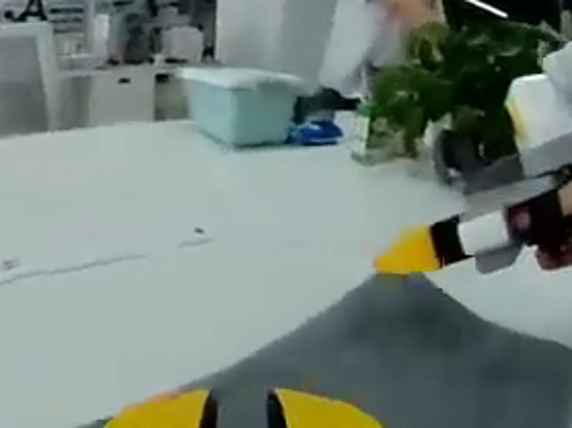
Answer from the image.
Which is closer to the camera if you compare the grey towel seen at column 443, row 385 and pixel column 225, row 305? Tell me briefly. The grey towel seen at column 443, row 385 is closer to the camera.
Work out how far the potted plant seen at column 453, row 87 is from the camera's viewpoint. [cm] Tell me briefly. The depth is 66.7cm.
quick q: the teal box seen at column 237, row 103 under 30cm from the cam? no
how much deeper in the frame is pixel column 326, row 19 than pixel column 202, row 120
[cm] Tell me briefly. 238.5cm farther.
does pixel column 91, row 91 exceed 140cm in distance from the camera yes
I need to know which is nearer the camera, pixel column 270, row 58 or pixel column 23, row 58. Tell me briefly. I'd say pixel column 23, row 58.
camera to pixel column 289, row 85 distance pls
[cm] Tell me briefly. Roughly 82.0cm.
